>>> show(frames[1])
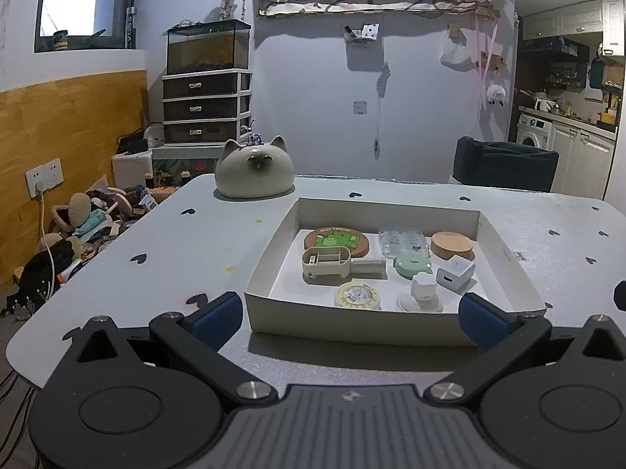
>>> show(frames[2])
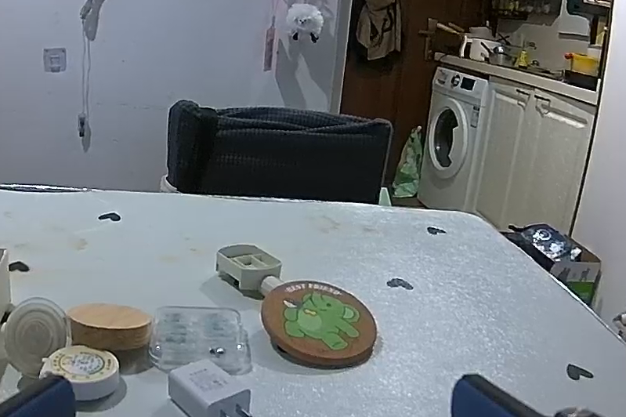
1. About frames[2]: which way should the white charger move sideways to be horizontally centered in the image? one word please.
Right.
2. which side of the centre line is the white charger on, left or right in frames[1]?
Right.
